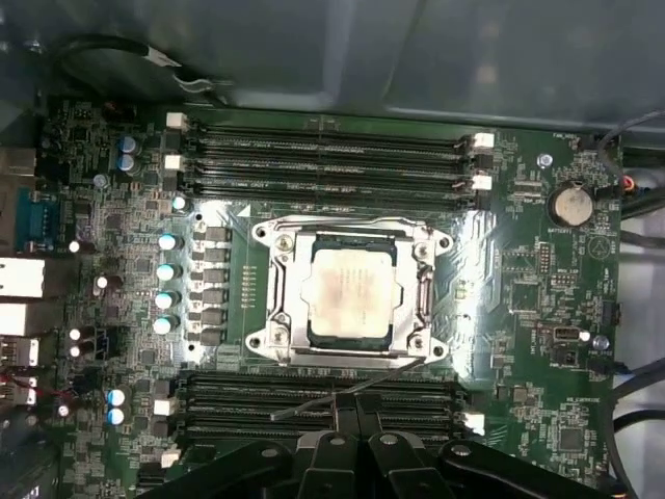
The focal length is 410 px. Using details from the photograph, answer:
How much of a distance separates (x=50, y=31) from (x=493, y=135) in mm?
187

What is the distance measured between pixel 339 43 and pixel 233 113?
80mm

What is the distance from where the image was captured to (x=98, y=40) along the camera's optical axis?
14.9cm

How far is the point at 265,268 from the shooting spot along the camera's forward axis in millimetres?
210

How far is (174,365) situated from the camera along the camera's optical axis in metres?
0.207

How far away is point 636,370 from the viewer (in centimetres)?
19.3

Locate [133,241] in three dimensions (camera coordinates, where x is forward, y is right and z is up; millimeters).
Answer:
(207, -99, 6)

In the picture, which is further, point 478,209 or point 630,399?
point 630,399

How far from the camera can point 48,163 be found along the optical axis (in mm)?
191

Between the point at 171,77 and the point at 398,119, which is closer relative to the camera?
the point at 171,77

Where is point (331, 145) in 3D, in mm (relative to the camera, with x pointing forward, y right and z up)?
(210, 1, 56)

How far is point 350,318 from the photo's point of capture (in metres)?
0.204

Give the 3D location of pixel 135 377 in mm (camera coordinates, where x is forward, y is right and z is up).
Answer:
(207, -98, -62)

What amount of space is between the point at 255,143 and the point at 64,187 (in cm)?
9.8

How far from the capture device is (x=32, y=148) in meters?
0.196

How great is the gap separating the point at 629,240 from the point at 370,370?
0.543ft

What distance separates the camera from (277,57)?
166 millimetres

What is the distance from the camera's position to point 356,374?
0.689 ft

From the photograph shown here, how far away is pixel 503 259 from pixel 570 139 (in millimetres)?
74

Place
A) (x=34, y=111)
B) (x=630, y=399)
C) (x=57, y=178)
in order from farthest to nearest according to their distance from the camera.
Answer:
(x=630, y=399)
(x=57, y=178)
(x=34, y=111)

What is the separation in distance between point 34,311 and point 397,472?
17.3cm

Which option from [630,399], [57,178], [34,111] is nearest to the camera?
[34,111]

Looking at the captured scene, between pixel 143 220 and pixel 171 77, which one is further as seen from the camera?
pixel 143 220
